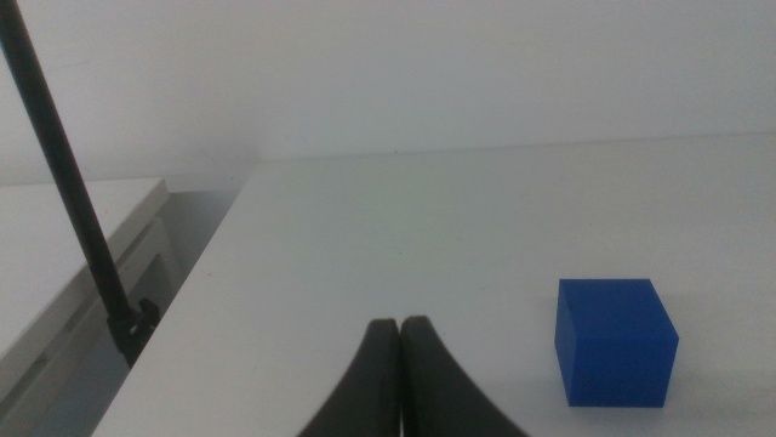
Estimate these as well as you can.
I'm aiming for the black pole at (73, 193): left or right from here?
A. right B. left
B
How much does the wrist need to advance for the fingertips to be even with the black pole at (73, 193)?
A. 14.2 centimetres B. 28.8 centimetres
B
